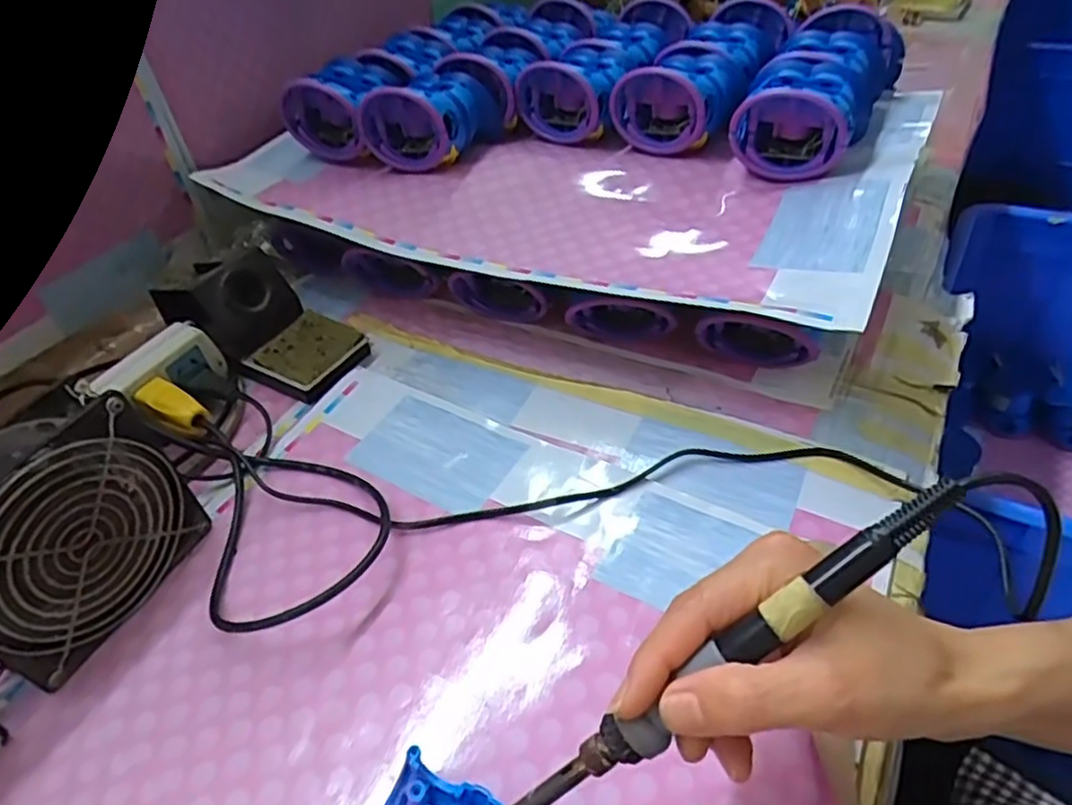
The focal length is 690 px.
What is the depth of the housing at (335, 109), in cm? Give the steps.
Endpoints: (372, 63), (323, 160)
Actual size ≈ 9.7 cm
Size in pixels = √((372 − 323)² + (160 − 63)²) = 109 px
Distance from the camera = focal length × actual size ÷ size in pixels = 690 × 9.7 ÷ 109 = 61.4 cm
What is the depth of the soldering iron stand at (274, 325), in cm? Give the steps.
Endpoints: (193, 265), (334, 383)
Actual size ≈ 14.4 cm
Size in pixels = √((334 − 193)² + (383 − 265)²) = 184 px
Distance from the camera = focal length × actual size ÷ size in pixels = 690 × 14.4 ÷ 184 = 54.0 cm
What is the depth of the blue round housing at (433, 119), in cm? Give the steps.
Endpoints: (365, 141), (505, 98)
Actual size ≈ 12.4 cm
Size in pixels = √((505 − 365)² + (141 − 98)²) = 146 px
Distance from the camera = focal length × actual size ÷ size in pixels = 690 × 12.4 ÷ 146 = 58.6 cm
